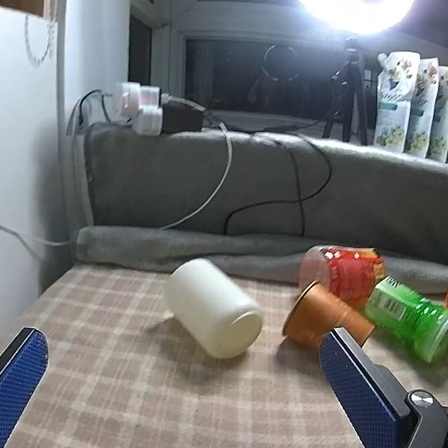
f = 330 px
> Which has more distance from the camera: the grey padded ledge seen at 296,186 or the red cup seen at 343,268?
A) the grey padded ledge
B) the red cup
A
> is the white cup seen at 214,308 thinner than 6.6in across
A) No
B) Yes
B
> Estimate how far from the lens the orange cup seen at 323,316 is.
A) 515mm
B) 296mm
B
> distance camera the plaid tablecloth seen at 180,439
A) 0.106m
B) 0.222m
B
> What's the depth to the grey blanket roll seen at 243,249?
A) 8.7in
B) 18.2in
B
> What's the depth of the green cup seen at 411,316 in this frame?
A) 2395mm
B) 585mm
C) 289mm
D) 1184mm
C
